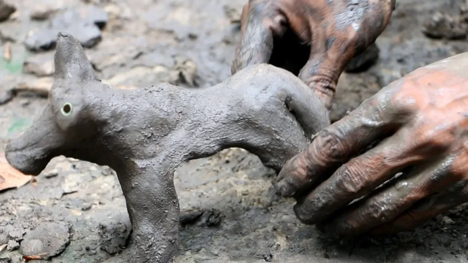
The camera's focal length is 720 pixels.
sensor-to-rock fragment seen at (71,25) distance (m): 0.59
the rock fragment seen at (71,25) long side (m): 0.07
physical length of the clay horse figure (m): 0.16
